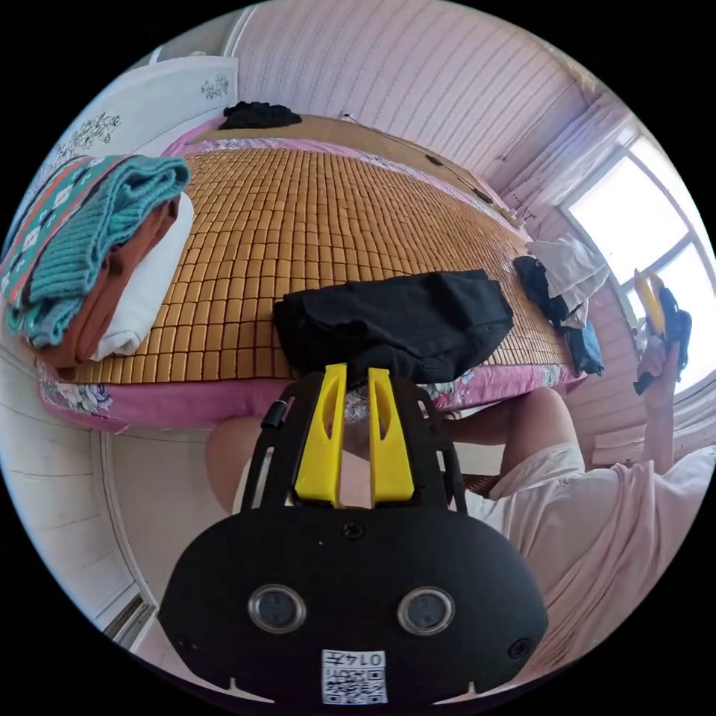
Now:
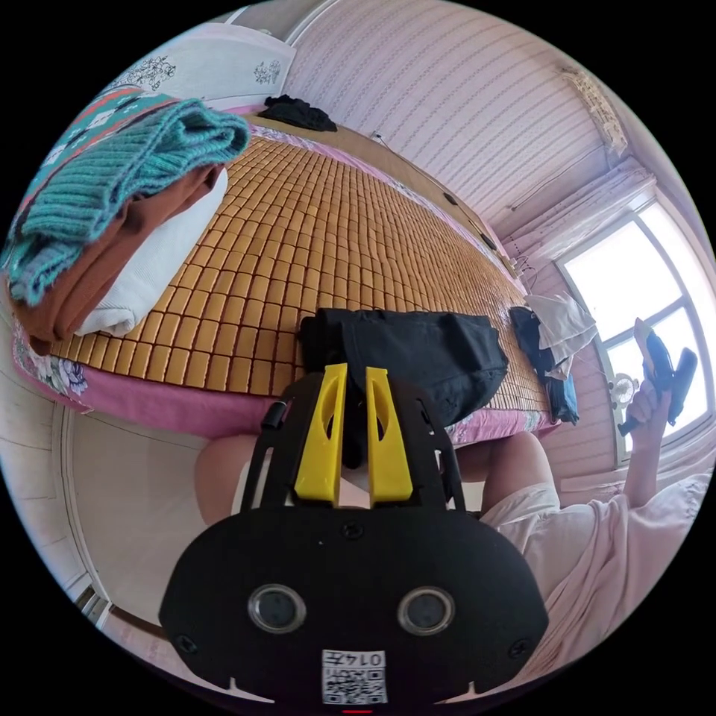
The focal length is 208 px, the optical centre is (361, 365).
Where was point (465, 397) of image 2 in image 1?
[460, 354]
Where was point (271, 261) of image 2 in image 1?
[245, 262]
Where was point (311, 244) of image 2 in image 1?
[280, 237]
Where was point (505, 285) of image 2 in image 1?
[506, 236]
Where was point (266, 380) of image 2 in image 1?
[250, 365]
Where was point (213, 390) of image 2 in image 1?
[209, 380]
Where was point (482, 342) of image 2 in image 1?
[476, 297]
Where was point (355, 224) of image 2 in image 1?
[324, 207]
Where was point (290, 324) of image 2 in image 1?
[267, 313]
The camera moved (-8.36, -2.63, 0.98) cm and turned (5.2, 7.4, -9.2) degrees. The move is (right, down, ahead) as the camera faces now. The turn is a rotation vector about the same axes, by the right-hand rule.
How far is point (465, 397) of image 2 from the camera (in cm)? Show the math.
In image 1: (460, 354)
Lens distortion: too large to triangulate
Depth ≈ 42.5 cm
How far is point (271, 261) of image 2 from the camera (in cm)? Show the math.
In image 1: (245, 262)
Lens distortion: too large to triangulate
Depth ≈ 33.7 cm
